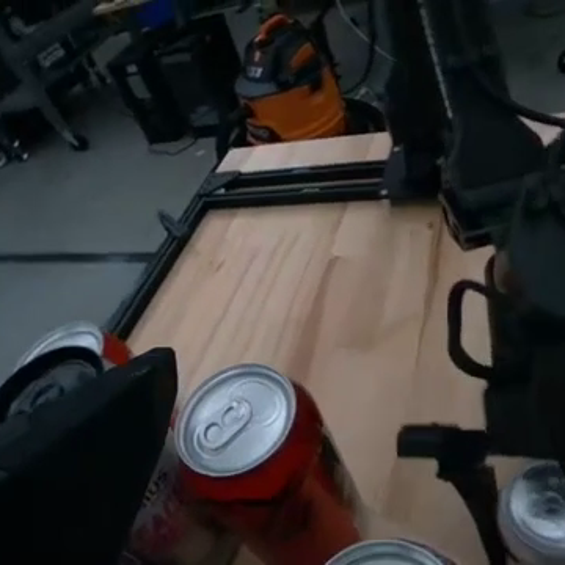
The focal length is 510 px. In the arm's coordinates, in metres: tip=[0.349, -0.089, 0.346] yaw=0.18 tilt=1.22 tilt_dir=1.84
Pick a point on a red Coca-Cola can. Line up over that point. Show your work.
Red Coca-Cola can: pixel (266, 476)
Spot straight below the gripper: (402, 536)
Gap right in the image ≈ -0.049 m
Gap up in the image ≈ 0.031 m
Image right, in the arm's axes = (cos(yaw), sin(yaw)) = (cos(0.18), sin(0.18)) = (0.984, 0.179)
Image up, in the arm's axes = (-sin(yaw), cos(yaw)) = (-0.179, 0.984)
Move = gap right * image right + gap up * image up = -0.049 * (0.984, 0.179) + 0.031 * (-0.179, 0.984) = (-0.054, 0.022) m
Goal = tip + move = (0.349, -0.089) + (-0.054, 0.022) = (0.295, -0.067) m
Distance to move = sqrt((-0.054)^2 + 0.022^2) = 0.058 m
Lined up to begin with (within 0.02 m)? 0.058 >= 0.02, so no
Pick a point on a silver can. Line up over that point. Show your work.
Silver can: pixel (548, 532)
Spot straight below the gripper: (402, 536)
Gap right in the image ≈ 0.072 m
Gap up in the image ≈ 0.054 m
Image right, in the arm's axes = (cos(yaw), sin(yaw)) = (cos(0.18), sin(0.18)) = (0.984, 0.179)
Image up, in the arm's axes = (-sin(yaw), cos(yaw)) = (-0.179, 0.984)
Move = gap right * image right + gap up * image up = 0.072 * (0.984, 0.179) + 0.054 * (-0.179, 0.984) = (0.061, 0.066) m
Goal = tip + move = (0.349, -0.089) + (0.061, 0.066) = (0.410, -0.023) m
Distance to move = sqrt(0.061^2 + 0.066^2) = 0.090 m
Lined up to begin with (within 0.02 m)? 0.090 >= 0.02, so no
